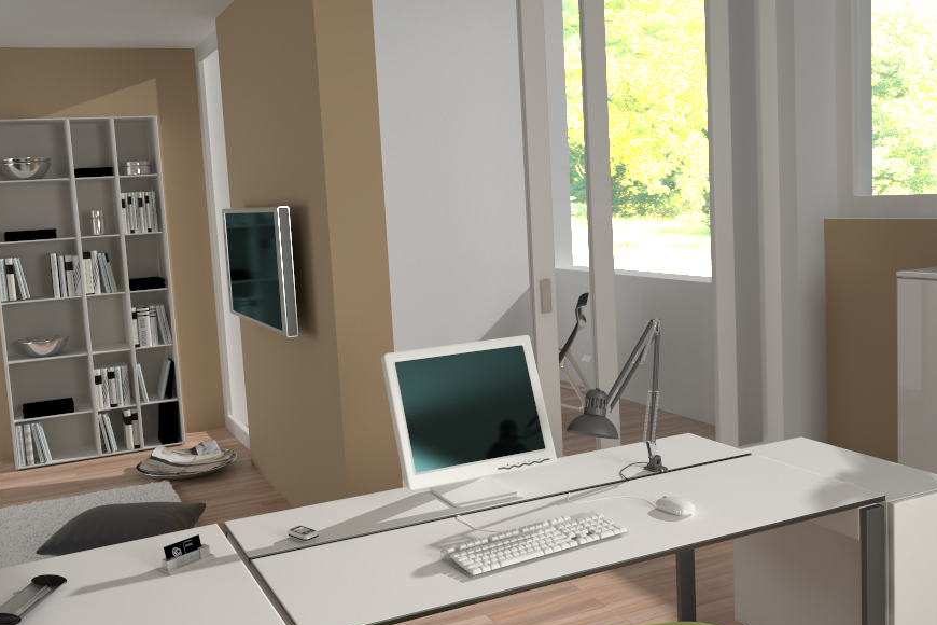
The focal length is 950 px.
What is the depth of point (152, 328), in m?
6.24
